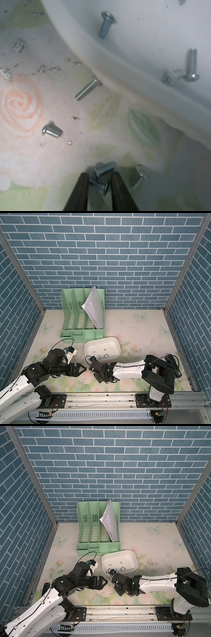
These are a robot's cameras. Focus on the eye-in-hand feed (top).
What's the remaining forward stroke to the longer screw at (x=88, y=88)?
34 mm in the pointing direction.
